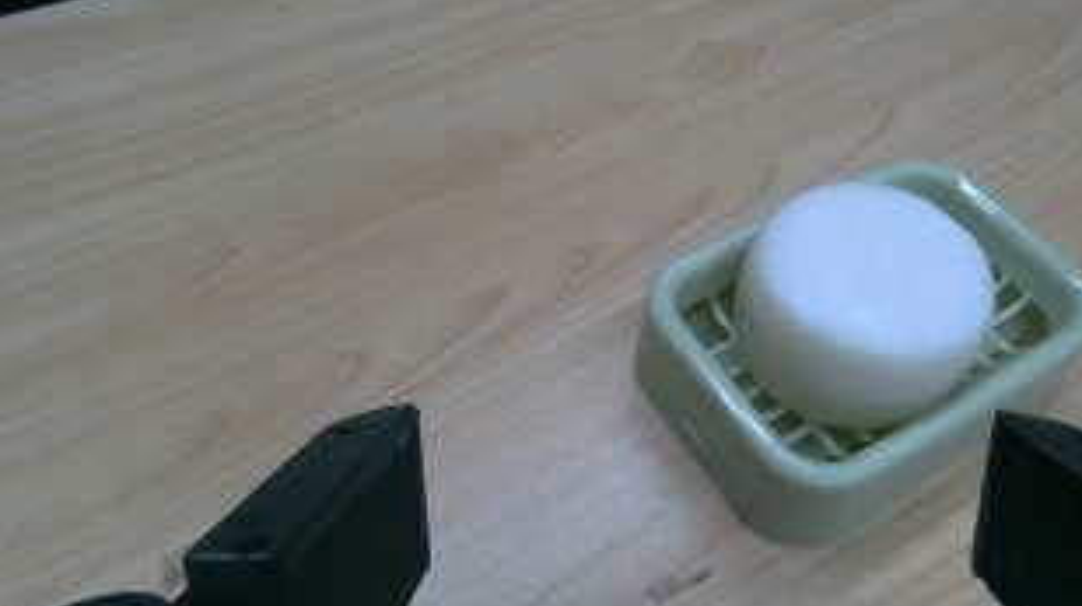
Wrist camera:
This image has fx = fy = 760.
Q1. The round white soap bar less wide than 0.14 m?
A1. yes

Q2. Work out how far the round white soap bar is from the camera's viewpoint. No need to be exact. Reply in plain English.
A2. Depth: 0.19 m.

Q3. camera to the pale green slatted soap dish distance pls
No need to be exact. Reply in plain English.
A3. Its depth is about 0.18 m.

